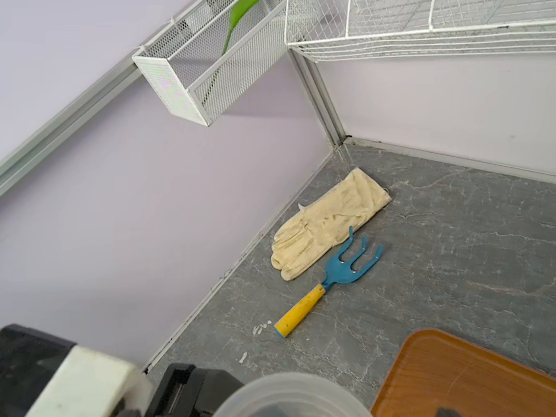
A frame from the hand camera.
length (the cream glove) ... 0.244 metres
